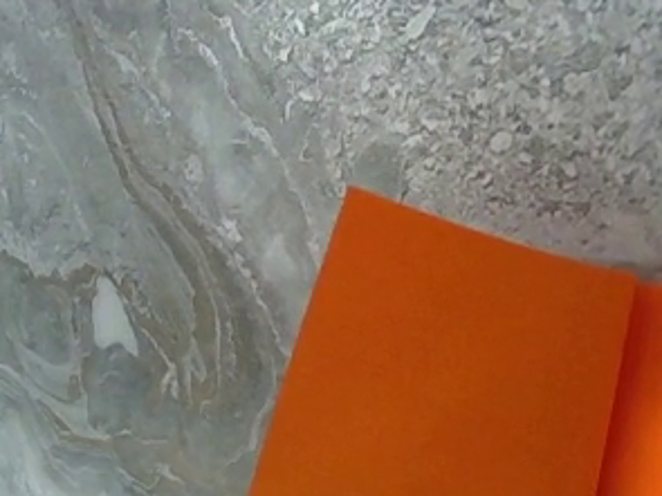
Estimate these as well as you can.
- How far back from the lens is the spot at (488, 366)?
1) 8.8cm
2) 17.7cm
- 1
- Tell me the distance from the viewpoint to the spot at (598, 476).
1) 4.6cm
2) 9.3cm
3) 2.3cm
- 2
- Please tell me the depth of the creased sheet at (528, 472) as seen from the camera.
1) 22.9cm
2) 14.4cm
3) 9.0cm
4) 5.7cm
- 3
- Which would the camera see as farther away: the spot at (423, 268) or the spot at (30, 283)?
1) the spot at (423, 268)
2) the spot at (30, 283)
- 2
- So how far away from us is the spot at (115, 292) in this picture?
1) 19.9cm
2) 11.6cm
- 1
